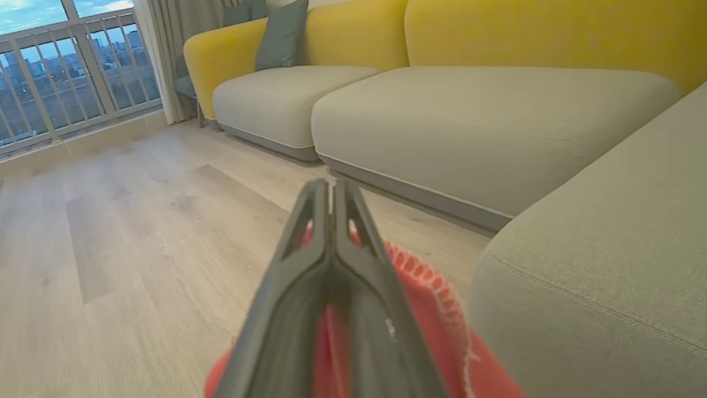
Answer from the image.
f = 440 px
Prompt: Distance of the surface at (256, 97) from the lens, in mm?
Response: Close to 2235mm.

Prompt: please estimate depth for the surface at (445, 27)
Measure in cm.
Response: Around 183.5cm.

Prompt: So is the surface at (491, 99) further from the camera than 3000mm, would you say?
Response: Nope.

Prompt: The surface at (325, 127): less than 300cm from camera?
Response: Yep.

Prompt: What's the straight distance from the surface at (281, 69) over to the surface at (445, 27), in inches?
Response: It's about 45.1in.

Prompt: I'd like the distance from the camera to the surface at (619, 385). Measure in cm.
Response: Looks like 53.6cm.

